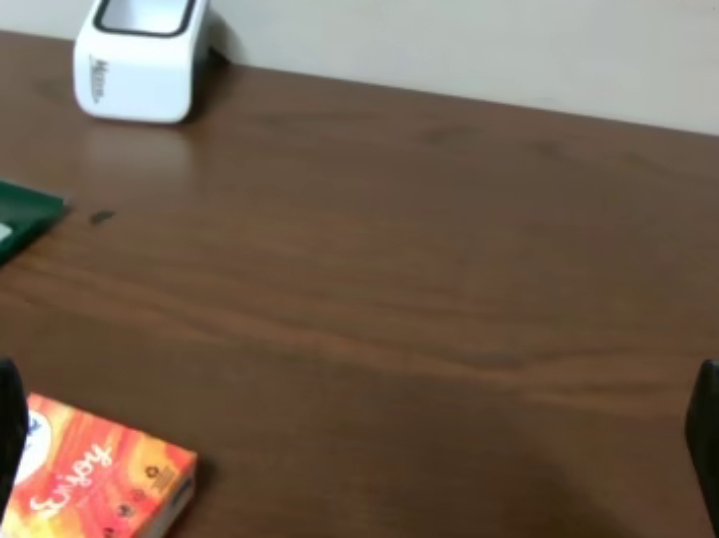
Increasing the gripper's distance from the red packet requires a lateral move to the right.
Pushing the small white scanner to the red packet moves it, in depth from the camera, closer
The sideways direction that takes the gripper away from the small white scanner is right.
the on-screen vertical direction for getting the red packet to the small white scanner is up
